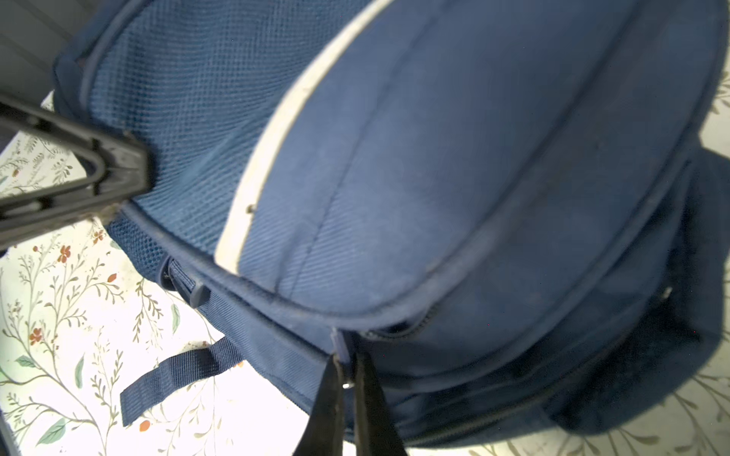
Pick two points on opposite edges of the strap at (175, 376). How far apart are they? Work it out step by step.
True size: about 2.4 cm
Edge pixels: (165, 359), (181, 387)
Size in the image = sqrt((181 - 165)^2 + (387 - 359)^2) = 32 px
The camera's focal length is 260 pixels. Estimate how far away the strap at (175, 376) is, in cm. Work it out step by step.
Distance from the camera = focal length * true size / size in the image = 260 * 2.4 / 32 = 19.5 cm
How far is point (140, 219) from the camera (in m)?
0.093
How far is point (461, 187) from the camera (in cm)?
6.4
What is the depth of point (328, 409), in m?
0.068
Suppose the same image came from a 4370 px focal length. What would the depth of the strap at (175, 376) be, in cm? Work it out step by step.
Distance from the camera = focal length * true size / size in the image = 4370 * 2.4 / 32 = 327.8 cm
